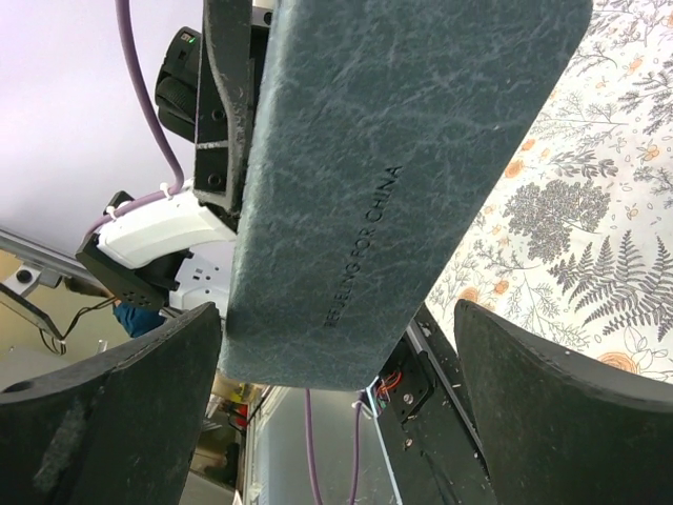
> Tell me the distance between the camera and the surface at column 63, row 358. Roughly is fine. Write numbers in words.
ninety centimetres
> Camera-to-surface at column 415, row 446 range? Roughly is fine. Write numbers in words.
fifty-one centimetres
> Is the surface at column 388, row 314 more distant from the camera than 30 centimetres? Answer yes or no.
no
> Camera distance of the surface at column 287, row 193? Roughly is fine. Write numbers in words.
ten centimetres
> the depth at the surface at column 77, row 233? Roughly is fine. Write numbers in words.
seventy-nine centimetres
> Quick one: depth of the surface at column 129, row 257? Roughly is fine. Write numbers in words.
forty-five centimetres
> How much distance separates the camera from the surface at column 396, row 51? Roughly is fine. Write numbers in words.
eight centimetres
